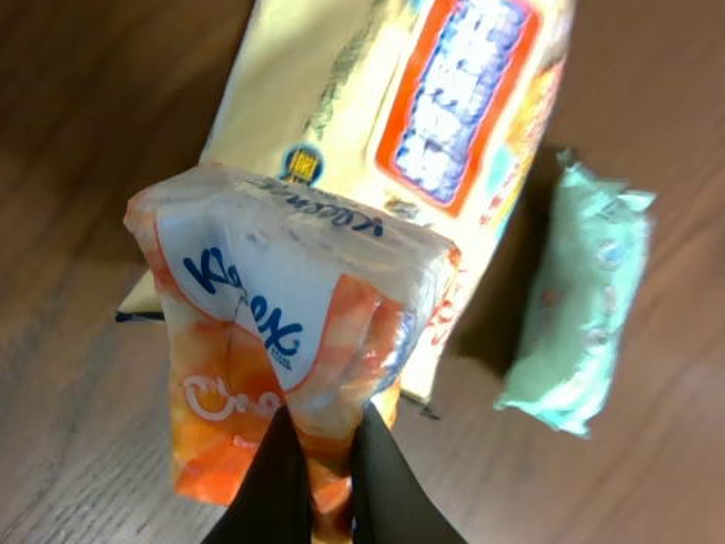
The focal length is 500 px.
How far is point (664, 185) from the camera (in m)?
0.280
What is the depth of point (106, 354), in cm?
17.0
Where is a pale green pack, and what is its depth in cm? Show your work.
Location: (585, 285)
Edge pixels: (547, 422), (610, 181)
Span in the image = √((610 − 547)² + (422 − 181)²) = 249 px
Actual span ≈ 11.0 cm
Depth = focal length × actual span ÷ span in the image = 500 × 11.0 ÷ 249 = 22.1 cm
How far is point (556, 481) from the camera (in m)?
0.270
